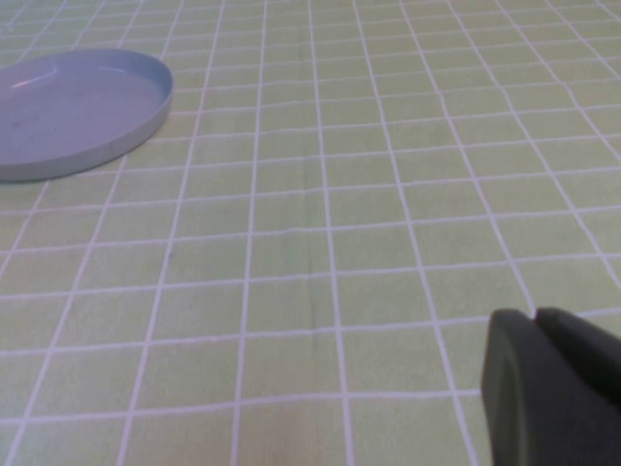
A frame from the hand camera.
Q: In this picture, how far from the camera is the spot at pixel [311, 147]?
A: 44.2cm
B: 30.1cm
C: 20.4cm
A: A
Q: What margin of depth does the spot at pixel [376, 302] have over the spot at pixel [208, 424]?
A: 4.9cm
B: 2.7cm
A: A
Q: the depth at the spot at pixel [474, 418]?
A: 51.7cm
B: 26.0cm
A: B
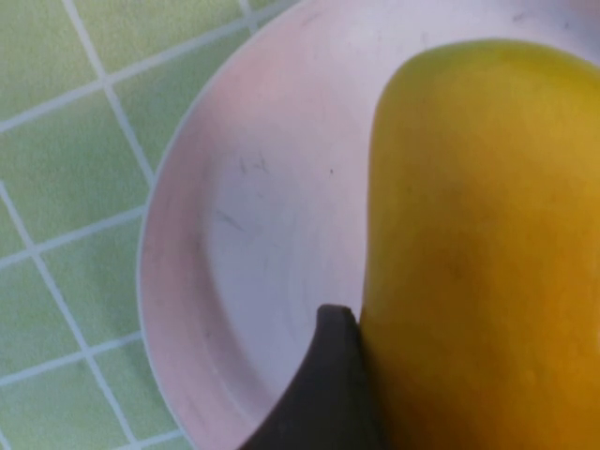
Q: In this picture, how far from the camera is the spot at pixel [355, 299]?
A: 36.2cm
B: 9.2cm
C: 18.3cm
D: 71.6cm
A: C
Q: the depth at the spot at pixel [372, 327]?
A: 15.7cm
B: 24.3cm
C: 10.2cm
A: C
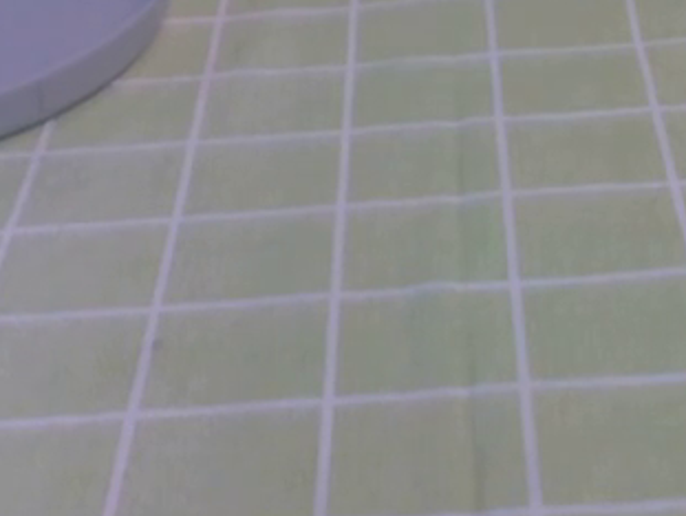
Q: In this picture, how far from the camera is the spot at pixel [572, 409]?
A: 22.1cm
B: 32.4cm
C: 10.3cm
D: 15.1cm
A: B
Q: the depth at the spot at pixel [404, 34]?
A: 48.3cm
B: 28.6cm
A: A
